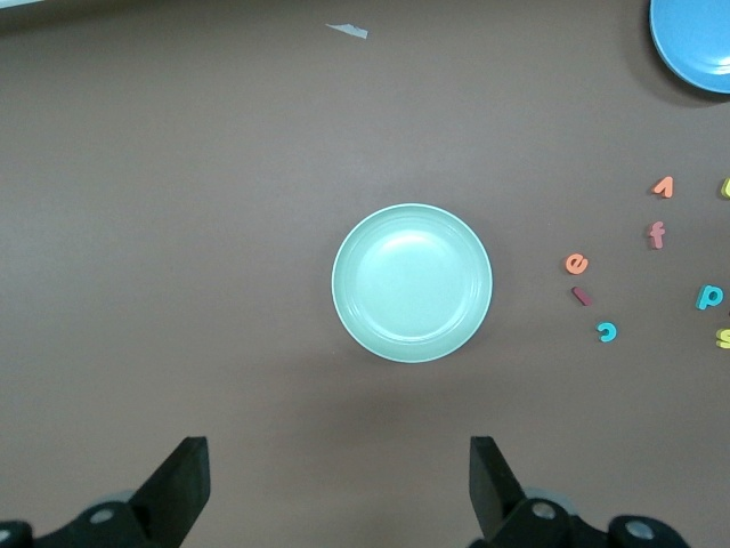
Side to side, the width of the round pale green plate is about twenty centimetres.
